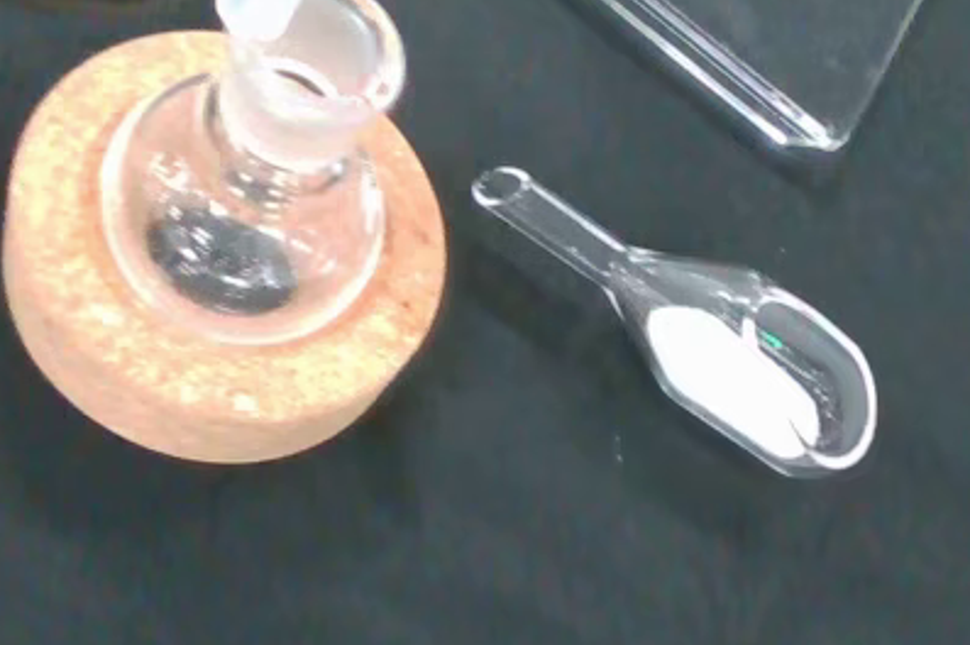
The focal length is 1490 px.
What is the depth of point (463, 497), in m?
0.315
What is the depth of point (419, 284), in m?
0.294
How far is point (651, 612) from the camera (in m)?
0.327
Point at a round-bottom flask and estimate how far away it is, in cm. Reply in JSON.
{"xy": [245, 221], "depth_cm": 26.6}
